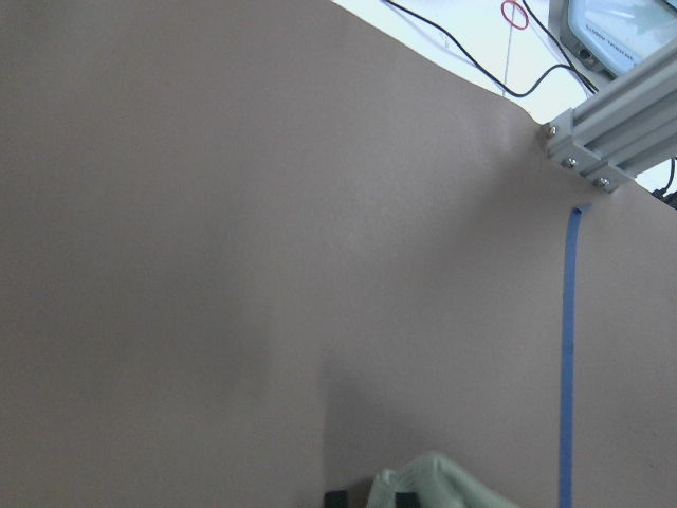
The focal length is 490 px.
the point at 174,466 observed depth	20.0 centimetres
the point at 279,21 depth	29.8 centimetres
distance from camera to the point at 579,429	29.4 centimetres
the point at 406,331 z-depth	26.6 centimetres
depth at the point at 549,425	28.6 centimetres
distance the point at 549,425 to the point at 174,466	20.8 centimetres
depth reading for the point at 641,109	30.5 centimetres
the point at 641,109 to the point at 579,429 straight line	20.0 centimetres
